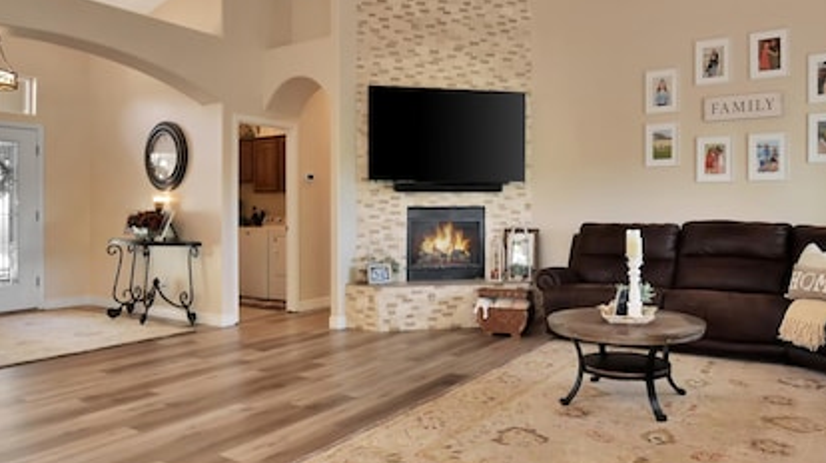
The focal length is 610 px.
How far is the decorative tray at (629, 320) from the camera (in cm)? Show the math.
Opposite edges: (597, 309), (658, 311)
True size ≈ 36.0 cm
Size in the image = √((658 - 597)² + (311 - 309)²) = 61 px
Depth = focal length · true size / size in the image = 610 · 36.0 / 61 = 360.0 cm
